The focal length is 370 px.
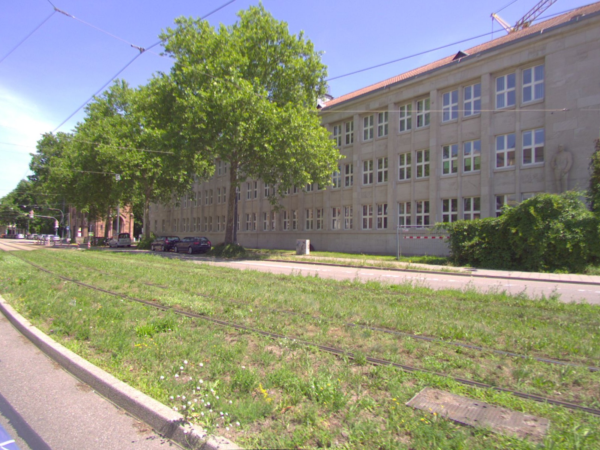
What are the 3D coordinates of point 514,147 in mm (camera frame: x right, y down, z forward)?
(12435, -4391, 22724)

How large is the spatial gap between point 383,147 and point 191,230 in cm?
3251

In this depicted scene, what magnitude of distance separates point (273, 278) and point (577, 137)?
18041mm

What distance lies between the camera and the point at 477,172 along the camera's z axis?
23982 millimetres

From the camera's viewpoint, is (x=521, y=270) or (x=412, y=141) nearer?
(x=521, y=270)

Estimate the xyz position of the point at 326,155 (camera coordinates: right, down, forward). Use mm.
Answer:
(1752, -4622, 25611)

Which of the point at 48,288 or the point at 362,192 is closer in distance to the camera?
the point at 48,288

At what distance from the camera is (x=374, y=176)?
29.6 meters

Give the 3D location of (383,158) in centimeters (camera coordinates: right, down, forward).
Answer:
(637, -497, 2928)

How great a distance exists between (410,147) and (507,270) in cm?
1309

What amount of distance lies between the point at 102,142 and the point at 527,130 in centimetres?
3357

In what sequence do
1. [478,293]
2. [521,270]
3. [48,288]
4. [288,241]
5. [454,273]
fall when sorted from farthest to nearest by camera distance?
[288,241] > [521,270] > [454,273] > [478,293] > [48,288]

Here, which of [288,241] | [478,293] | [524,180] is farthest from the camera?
[288,241]

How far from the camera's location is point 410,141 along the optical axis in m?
27.5

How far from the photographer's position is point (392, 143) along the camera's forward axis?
28245 millimetres

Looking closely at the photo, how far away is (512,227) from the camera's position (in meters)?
17.1

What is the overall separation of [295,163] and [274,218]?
590 inches

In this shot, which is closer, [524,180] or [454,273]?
[454,273]

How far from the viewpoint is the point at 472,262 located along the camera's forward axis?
1833cm

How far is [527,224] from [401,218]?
1199 cm

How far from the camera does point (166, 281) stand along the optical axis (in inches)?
394

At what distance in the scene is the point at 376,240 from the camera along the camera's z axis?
28.9 metres

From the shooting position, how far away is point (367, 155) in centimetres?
3028
